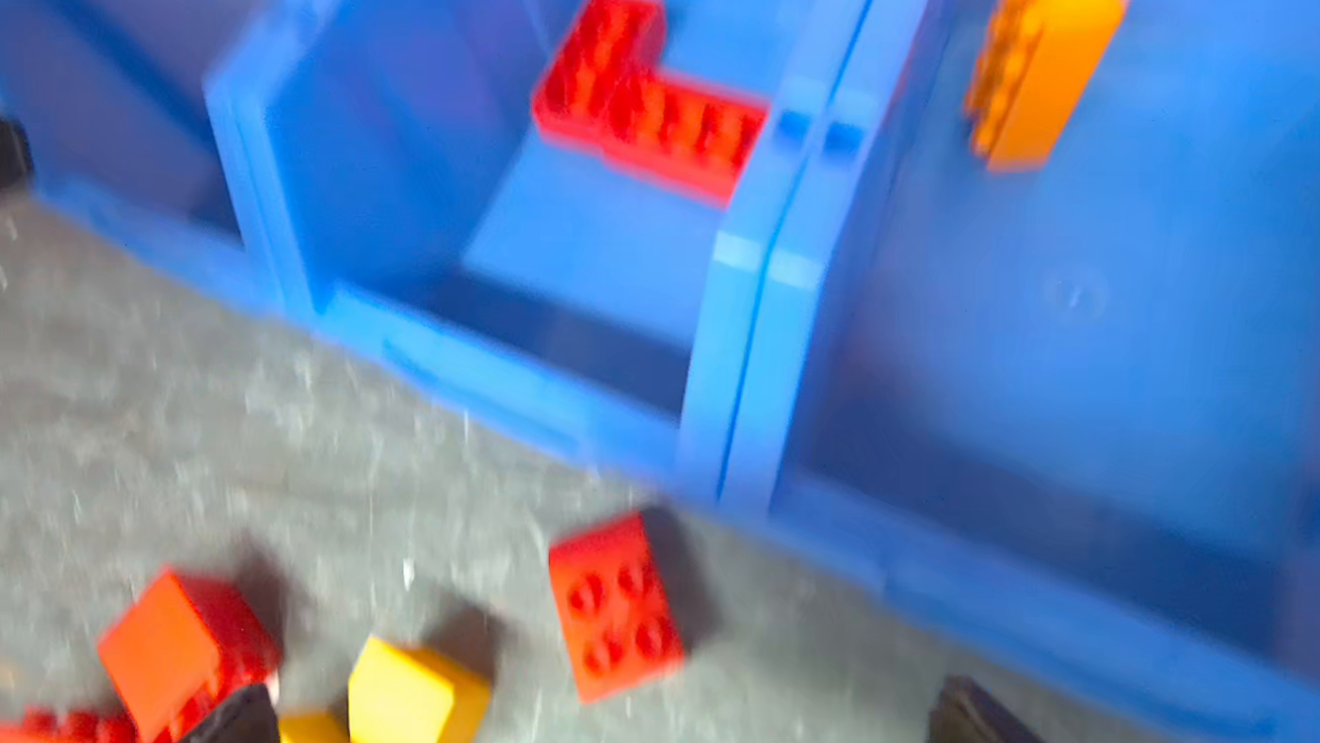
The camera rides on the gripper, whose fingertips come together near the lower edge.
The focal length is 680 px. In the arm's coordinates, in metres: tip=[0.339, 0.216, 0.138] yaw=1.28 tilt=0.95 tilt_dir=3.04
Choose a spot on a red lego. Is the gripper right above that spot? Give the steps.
Red lego: at (621, 636)
Going straight down, the gripper lands at: (693, 711)
Gap right in the image: about -0.017 m
Gap up in the image: about 0.019 m
Image right, in the arm's axes = (cos(yaw), sin(yaw)) = (cos(1.28), sin(1.28)) = (0.287, 0.958)
Image up, in the arm's axes = (-sin(yaw), cos(yaw)) = (-0.958, 0.287)
Move = gap right * image right + gap up * image up = -0.017 * (0.287, 0.958) + 0.019 * (-0.958, 0.287) = (-0.023, -0.011) m
Target = tip + move = (0.339, 0.216) + (-0.023, -0.011) = (0.316, 0.205) m
Length of the move = sqrt((-0.023)^2 + (-0.011)^2) = 0.025 m
Lined up (within 0.02 m)? 0.025 >= 0.02, so no
